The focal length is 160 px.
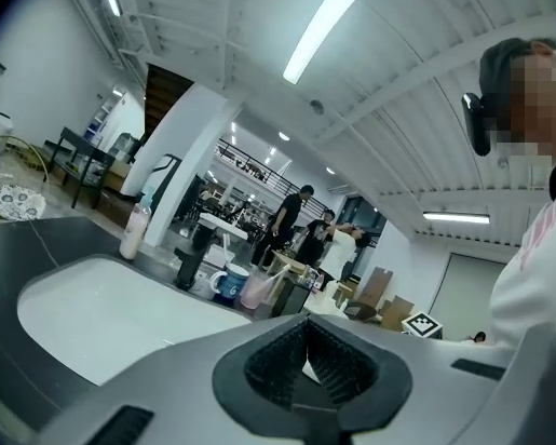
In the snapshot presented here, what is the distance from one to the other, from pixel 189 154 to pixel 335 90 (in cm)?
213.4

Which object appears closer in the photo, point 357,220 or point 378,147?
point 378,147

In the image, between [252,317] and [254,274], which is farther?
[254,274]

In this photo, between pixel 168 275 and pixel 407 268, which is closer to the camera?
pixel 168 275

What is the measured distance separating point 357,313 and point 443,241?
320.0 cm

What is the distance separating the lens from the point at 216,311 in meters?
0.359

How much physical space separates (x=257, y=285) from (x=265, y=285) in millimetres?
26

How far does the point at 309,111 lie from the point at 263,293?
2.636m

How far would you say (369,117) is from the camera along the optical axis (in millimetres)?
1696

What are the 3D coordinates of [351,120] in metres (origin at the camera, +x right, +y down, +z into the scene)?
(0.871, -1.297, 1.732)

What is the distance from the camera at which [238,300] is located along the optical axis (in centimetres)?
45.6

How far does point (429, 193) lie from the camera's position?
6.818 feet

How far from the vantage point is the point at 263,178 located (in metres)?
5.368

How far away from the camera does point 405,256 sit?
359.5 centimetres

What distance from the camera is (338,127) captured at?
201.4cm

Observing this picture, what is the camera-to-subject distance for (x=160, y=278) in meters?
0.363

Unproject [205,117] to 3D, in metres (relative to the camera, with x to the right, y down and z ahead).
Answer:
(-1.350, -1.903, 2.647)

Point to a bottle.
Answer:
(132, 233)
